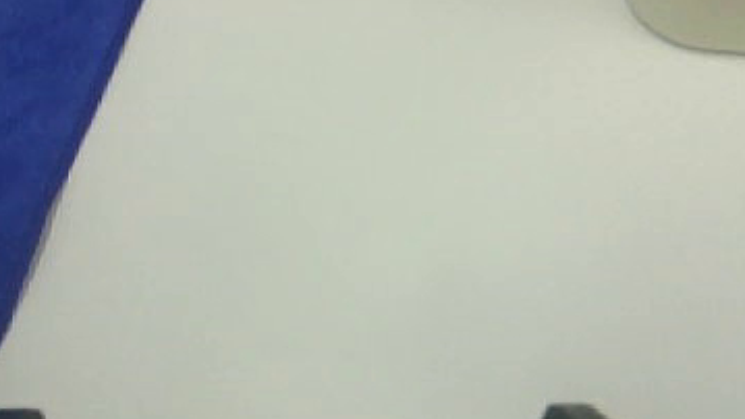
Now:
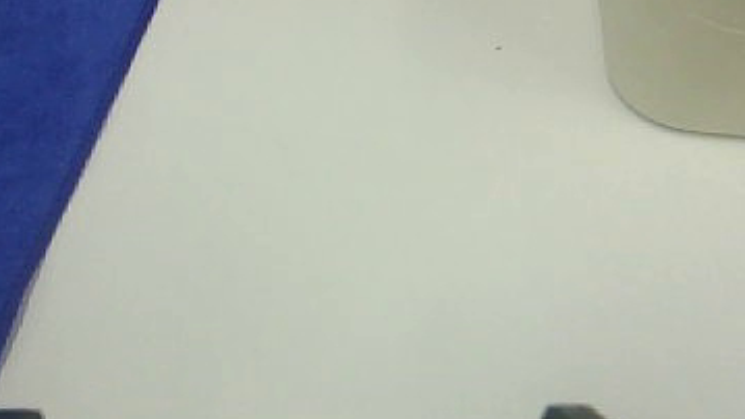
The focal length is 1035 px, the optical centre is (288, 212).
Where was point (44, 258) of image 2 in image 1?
[67, 180]
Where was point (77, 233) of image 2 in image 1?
[99, 155]
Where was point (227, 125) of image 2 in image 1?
[244, 50]
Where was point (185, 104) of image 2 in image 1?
[202, 30]
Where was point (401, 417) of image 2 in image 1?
[419, 329]
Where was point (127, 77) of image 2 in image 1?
[144, 4]
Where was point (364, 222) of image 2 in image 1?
[381, 143]
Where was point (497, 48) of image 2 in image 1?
out of view
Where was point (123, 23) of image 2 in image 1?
out of view
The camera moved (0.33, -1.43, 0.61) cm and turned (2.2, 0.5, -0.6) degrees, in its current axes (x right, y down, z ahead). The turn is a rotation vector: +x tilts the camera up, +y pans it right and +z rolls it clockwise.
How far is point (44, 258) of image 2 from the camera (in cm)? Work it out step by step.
Match in image 1: (67, 180)
Lens distortion: small
Without the rotation = (67, 180) rotated by (-2.2, -0.5, 0.6) degrees = (58, 217)
Disparity in y = 217 − 258 = -41 px
Pixels from centre = 217 − 212 = 5 px
Depth = (focal length × move down − pixels from centre × move ahead) / disparity = (1035 × (-1.43) − 5 × 0.61) / (-41) = (-1480.05 − 3.05) / (-41) = -1483.1 / (-41) = 36.2 cm
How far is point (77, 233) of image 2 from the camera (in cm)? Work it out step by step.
Match in image 1: (99, 155)
Lens distortion: small
Without the rotation = (99, 155) rotated by (-2.2, -0.5, 0.6) degrees = (90, 193)
Disparity in y = 193 − 233 = -40 px
Pixels from centre = 193 − 212 = -19 px
Depth = (focal length × move down − pixels from centre × move ahead) / disparity = (1035 × (-1.43) − (-19) × 0.61) / (-40) = (-1480.05 − (-11.59)) / (-40) = -1468.46 / (-40) = 36.7 cm
